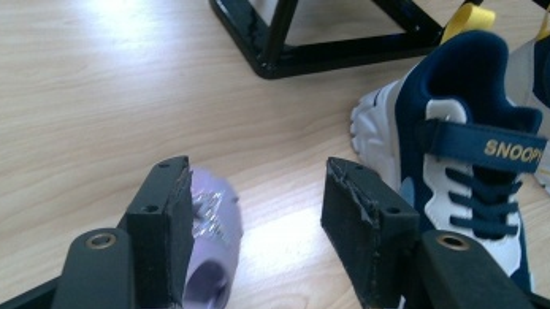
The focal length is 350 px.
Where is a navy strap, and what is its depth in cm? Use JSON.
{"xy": [484, 146], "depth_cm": 18.1}
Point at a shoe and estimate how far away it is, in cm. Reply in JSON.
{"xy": [449, 144], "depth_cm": 18.6}
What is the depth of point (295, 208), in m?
0.25
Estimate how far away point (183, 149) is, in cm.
25.5
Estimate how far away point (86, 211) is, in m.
0.21
